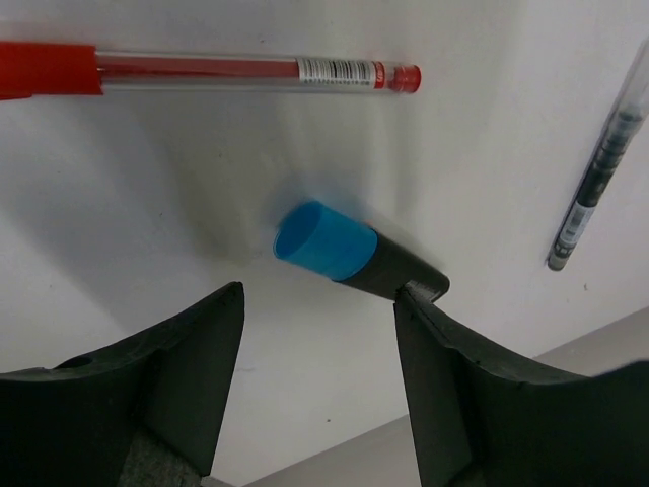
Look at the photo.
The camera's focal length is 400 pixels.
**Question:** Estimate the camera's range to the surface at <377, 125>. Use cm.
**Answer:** 13.0 cm.

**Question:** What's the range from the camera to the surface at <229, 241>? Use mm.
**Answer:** 145 mm.

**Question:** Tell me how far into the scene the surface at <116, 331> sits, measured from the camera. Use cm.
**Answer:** 15.9 cm.

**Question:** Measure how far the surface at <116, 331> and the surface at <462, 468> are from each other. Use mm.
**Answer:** 141 mm.

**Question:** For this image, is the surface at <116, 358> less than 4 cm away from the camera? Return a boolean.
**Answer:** False

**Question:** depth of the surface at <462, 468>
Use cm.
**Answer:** 7.1 cm.

